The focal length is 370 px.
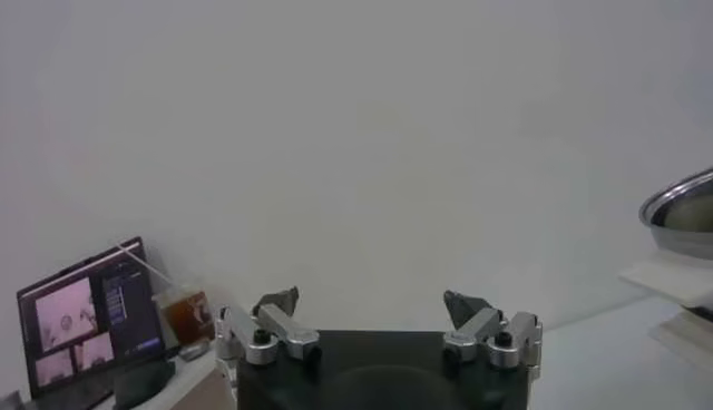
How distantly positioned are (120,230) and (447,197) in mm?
702

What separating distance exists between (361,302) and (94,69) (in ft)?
2.450

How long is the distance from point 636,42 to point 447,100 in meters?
0.304

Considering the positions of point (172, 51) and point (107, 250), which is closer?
point (172, 51)

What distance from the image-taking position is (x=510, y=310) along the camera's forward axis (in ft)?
2.157

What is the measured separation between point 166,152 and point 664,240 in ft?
2.665

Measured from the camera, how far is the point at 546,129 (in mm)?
617

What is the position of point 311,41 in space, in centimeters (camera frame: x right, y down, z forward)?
(-8.8, -30.7, 68.0)

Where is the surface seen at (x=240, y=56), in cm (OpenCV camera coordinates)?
(-23.0, -29.3, 71.0)

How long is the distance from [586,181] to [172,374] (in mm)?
735

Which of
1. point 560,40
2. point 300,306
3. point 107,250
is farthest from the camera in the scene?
point 107,250

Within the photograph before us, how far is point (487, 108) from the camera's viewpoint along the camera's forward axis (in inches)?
24.86

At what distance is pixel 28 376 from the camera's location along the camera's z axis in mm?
819

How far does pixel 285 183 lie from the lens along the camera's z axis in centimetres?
71.6

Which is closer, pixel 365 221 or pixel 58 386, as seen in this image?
pixel 365 221

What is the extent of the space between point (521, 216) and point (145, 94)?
78.1 cm

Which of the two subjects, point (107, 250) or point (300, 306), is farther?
point (107, 250)

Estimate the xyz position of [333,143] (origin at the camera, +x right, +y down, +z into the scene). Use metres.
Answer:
(-0.046, -0.119, 0.690)

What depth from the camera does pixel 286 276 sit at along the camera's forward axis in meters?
0.735

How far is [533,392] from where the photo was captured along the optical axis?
0.508 m

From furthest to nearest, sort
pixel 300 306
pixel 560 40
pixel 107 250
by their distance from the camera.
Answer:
pixel 107 250 → pixel 300 306 → pixel 560 40

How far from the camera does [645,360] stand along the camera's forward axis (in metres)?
0.475

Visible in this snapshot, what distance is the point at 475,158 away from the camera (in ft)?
2.111
